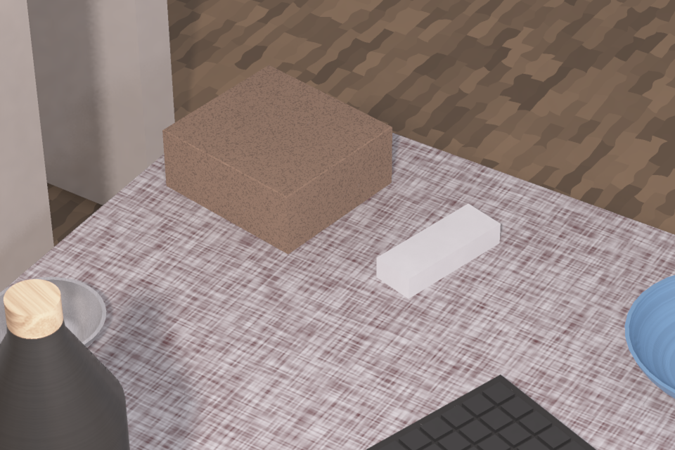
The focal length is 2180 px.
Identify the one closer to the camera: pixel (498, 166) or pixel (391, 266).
Pixel (391, 266).
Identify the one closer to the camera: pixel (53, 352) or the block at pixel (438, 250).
Pixel (53, 352).
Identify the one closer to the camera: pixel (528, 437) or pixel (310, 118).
Pixel (528, 437).
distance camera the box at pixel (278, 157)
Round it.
167 centimeters.
